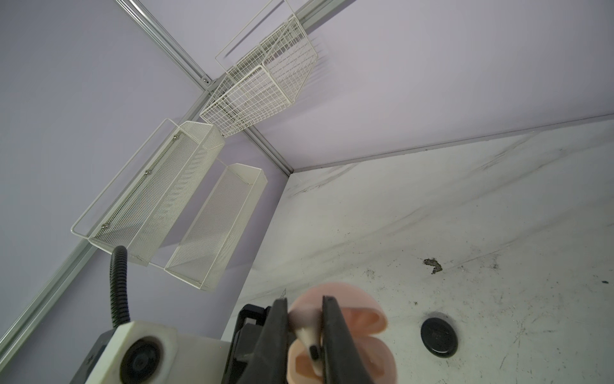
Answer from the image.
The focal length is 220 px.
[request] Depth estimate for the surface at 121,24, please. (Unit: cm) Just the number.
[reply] 54.3
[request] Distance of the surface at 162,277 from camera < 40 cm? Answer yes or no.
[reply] No.
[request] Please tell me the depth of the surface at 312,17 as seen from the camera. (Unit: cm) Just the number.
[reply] 41.6
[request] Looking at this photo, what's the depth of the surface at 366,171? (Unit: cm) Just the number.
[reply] 63.6
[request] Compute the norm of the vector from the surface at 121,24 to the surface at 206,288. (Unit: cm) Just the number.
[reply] 65.3
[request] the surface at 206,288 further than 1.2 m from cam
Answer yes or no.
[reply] No.
